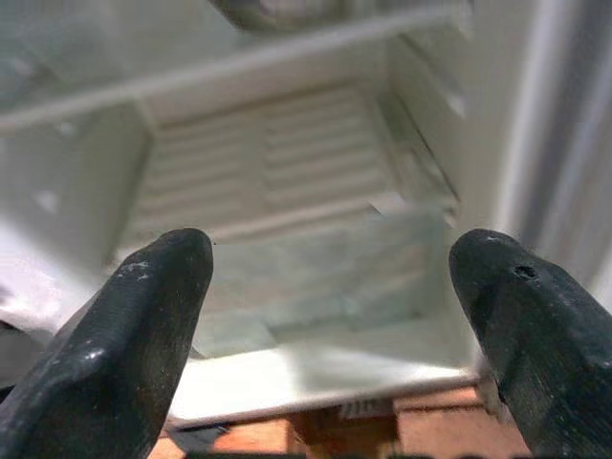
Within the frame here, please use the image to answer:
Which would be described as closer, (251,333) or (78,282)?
(78,282)

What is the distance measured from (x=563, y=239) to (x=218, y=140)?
0.38 meters

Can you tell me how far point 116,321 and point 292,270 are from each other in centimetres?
39.0

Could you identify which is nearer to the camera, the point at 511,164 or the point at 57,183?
the point at 511,164

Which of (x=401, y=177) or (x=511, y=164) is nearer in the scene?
(x=511, y=164)

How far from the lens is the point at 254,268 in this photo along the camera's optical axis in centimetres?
44.1

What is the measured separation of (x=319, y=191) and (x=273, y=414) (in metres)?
0.34

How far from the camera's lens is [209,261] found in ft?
0.34

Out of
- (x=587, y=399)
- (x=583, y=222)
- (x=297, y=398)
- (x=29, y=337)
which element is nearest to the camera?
(x=587, y=399)

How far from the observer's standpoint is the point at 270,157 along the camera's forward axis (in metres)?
0.43

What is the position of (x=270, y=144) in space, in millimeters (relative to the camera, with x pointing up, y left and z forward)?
(98, 44, 453)

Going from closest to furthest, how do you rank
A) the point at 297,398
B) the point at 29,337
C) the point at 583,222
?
the point at 583,222 < the point at 29,337 < the point at 297,398

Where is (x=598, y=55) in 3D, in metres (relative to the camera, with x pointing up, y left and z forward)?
(0.079, -0.131, 0.176)

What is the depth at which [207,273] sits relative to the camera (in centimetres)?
10.2

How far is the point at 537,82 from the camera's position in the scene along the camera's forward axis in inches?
7.48

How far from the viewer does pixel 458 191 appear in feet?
1.11

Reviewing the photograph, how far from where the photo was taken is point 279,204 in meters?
0.38

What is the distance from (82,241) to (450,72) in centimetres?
39.2

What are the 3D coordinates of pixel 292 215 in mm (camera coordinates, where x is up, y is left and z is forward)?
(14, 16, 389)

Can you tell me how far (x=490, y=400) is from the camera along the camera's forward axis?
46.8cm

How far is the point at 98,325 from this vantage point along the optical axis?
0.06 m

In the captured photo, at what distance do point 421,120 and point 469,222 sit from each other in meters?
0.12

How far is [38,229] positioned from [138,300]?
37.2cm
